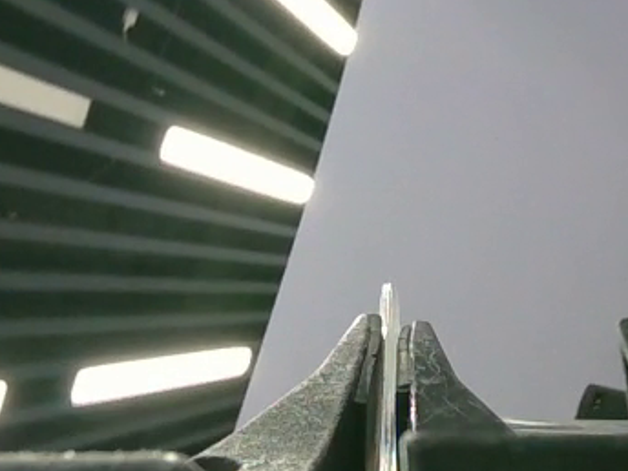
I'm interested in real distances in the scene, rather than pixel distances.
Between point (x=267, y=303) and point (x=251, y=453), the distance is 3.3 m.
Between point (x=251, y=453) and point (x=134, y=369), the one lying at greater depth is point (x=134, y=369).
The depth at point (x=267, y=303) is 3.4 m.
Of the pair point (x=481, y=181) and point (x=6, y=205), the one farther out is point (x=6, y=205).
